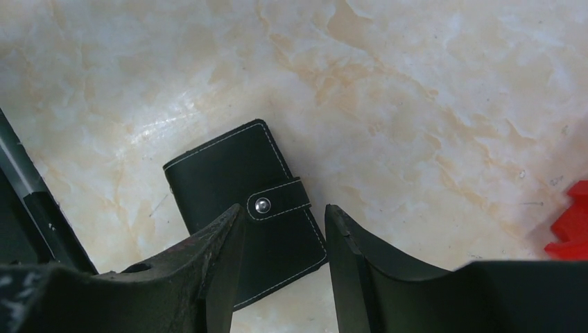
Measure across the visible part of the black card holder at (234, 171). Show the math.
Actual span ≈ 10.4 cm
Edge pixels: (212, 140), (284, 285)
Span in pixels = √((284 − 212)² + (285 − 140)²) = 162 px
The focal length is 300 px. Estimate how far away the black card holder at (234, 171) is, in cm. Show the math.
Depth = focal length × actual span / span in pixels = 300 × 10.4 / 162 = 19.3 cm
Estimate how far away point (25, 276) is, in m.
0.03
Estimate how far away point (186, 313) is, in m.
0.07
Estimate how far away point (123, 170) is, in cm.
20.9
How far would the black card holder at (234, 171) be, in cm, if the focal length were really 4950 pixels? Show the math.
Depth = focal length × actual span / span in pixels = 4950 × 10.4 / 162 = 317.8 cm
